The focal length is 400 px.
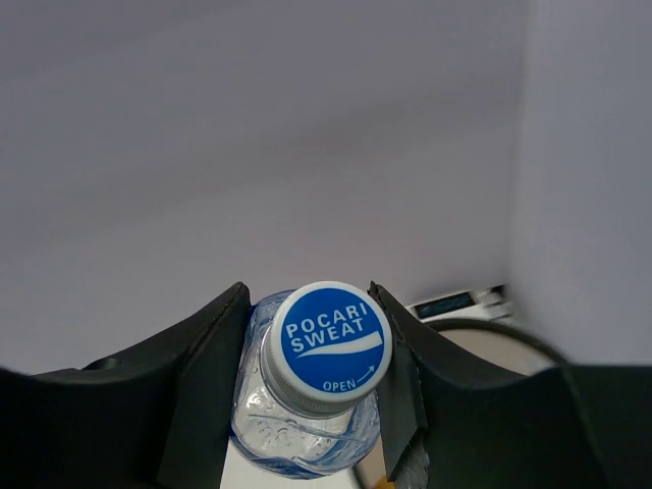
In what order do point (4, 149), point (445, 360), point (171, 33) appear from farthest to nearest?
1. point (4, 149)
2. point (171, 33)
3. point (445, 360)

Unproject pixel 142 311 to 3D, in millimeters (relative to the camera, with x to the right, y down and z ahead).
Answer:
(-294, 97, 633)

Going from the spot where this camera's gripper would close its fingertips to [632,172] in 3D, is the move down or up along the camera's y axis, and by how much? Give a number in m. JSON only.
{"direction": "up", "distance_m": 0.088}

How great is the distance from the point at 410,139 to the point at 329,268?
0.764 ft

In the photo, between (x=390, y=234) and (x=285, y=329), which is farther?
(x=390, y=234)

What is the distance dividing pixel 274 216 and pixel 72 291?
0.327 metres

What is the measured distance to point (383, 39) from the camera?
0.444m

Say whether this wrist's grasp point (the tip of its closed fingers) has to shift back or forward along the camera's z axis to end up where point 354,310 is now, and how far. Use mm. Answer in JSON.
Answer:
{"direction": "back", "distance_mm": 52}

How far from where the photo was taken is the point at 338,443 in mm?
113

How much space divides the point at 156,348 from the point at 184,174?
1.506 feet

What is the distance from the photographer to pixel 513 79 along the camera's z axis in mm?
489

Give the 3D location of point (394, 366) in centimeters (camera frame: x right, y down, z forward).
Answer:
(1.6, 2.6, 9.1)

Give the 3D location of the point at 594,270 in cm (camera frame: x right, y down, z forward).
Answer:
(30.6, 2.3, 45.0)

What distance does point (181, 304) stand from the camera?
63.6cm

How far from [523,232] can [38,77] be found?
25.45 inches

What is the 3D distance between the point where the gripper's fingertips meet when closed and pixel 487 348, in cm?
26.4

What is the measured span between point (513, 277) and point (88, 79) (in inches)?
26.15

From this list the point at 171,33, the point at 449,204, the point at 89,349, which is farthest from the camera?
the point at 89,349

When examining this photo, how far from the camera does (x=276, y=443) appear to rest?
0.111 metres

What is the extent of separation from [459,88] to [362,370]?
1.588 ft

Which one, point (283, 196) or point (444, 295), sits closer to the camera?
point (283, 196)

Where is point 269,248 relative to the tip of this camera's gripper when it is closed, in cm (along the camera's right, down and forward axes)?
(-7.8, -2.0, 44.4)

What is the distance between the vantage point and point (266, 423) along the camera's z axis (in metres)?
0.112

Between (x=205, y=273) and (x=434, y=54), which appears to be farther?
(x=205, y=273)

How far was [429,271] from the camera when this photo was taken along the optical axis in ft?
2.194

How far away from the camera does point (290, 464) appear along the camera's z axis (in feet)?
0.364

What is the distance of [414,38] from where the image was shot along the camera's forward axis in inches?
17.63
